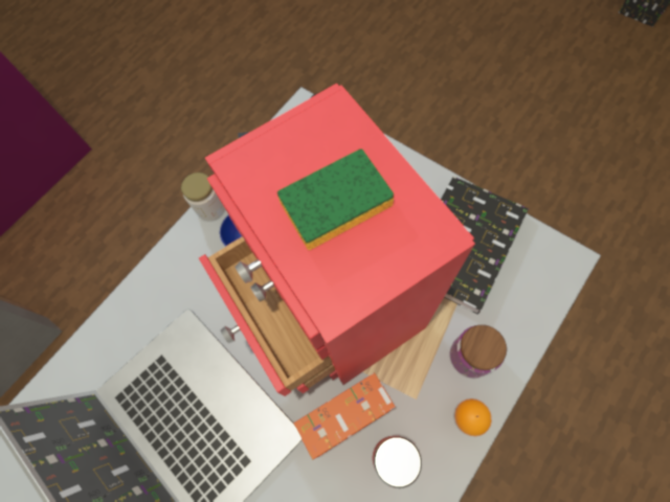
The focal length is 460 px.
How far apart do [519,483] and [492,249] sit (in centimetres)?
106.1

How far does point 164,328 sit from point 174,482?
0.275 metres

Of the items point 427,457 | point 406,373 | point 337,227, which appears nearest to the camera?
point 337,227

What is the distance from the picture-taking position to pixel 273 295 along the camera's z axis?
746 millimetres

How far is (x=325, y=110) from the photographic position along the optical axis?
57.8 cm

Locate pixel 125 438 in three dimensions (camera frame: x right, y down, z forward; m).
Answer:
(-0.371, 0.332, 0.821)

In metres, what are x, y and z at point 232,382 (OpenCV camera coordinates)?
(-0.189, 0.244, 0.862)

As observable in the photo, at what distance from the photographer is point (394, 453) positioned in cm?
71.2

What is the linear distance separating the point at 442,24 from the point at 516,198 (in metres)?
1.015

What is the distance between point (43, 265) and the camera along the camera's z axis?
1957 mm

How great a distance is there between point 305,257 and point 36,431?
53.1cm

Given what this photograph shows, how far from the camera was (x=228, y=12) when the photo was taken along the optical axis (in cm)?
244.6

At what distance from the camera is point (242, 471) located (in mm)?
805

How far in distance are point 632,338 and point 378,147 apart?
162.3 centimetres

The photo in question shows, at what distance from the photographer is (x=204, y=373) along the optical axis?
34.27 inches

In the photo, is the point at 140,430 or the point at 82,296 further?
the point at 82,296

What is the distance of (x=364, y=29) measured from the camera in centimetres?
234.6

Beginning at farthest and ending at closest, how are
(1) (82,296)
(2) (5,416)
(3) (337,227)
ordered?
(1) (82,296)
(2) (5,416)
(3) (337,227)

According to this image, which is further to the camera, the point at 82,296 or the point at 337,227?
the point at 82,296

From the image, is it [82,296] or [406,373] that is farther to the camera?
[82,296]

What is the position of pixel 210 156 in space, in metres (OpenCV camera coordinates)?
(-0.150, -0.114, 0.561)

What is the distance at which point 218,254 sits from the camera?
2.359ft

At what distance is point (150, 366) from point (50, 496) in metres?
0.276
